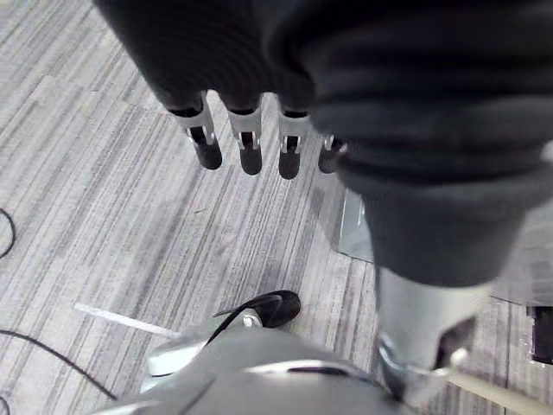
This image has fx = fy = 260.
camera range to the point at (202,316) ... 54.4 cm
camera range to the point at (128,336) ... 51.6 cm
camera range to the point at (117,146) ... 62.3 cm
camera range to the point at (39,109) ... 62.1 cm
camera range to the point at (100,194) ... 58.7 cm
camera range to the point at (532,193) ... 4.6 cm
